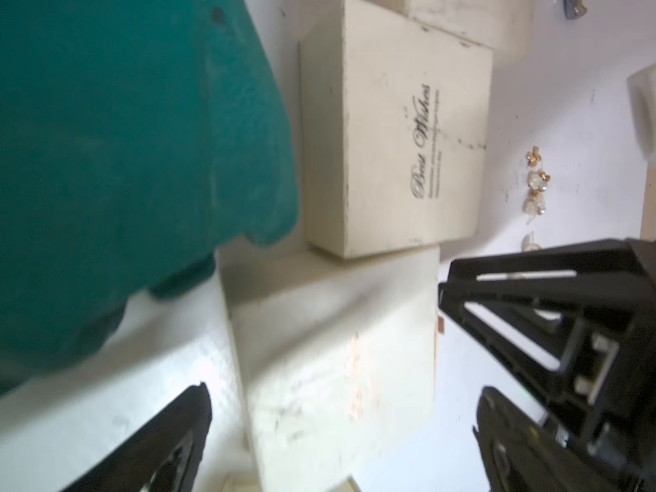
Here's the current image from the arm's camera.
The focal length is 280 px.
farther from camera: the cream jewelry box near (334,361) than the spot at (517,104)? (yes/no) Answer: No
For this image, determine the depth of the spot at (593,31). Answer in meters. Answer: 0.213 m
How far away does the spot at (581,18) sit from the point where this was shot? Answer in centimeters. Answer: 20.2 cm
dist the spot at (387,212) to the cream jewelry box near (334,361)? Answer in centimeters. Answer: 5.7 cm
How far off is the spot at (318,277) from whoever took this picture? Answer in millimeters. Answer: 96 mm
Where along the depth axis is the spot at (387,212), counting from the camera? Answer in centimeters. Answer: 10.2 cm
